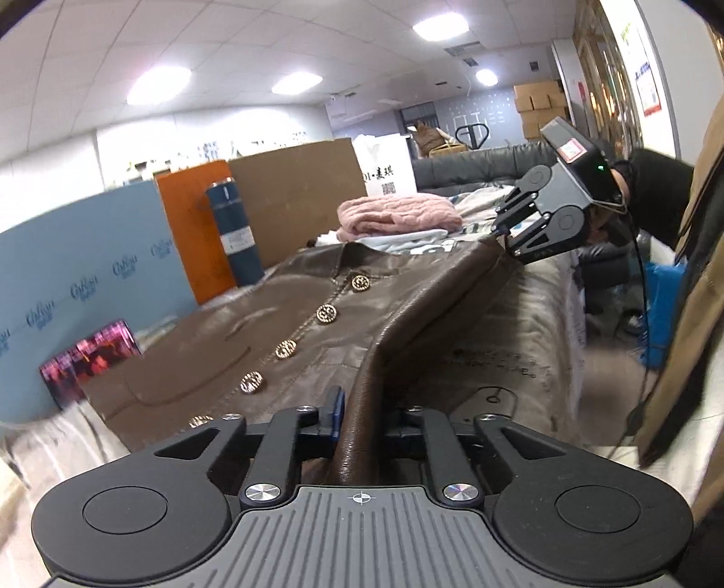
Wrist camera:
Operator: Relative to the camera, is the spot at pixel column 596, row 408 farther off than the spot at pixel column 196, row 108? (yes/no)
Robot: no
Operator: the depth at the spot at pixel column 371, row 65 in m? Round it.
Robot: 4.0
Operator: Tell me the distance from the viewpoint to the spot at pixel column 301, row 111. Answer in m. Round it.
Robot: 5.2
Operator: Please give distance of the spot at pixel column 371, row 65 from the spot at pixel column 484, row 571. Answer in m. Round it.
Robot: 5.4
